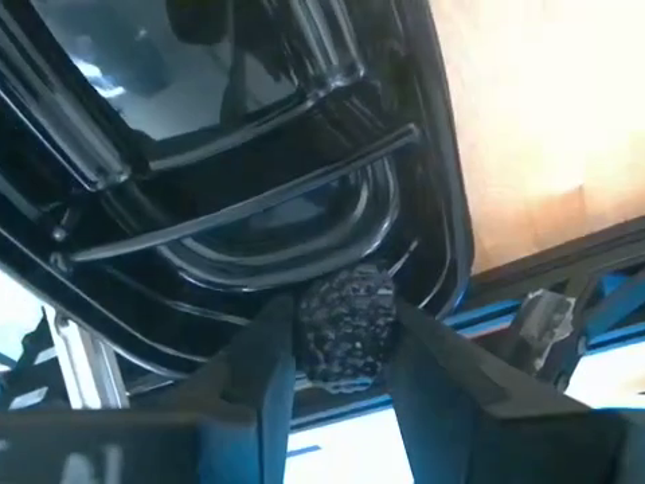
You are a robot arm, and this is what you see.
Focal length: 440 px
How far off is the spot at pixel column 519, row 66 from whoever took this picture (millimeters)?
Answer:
162
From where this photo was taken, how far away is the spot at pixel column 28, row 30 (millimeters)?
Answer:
148
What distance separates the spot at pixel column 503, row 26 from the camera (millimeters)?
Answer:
152
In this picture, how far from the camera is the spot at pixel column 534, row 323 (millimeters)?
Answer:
200
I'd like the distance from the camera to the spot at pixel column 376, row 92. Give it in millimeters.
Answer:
145
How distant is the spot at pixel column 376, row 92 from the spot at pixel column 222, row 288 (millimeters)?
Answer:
125
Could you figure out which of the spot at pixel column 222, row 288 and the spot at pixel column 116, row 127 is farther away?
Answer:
spot at pixel column 222, row 288
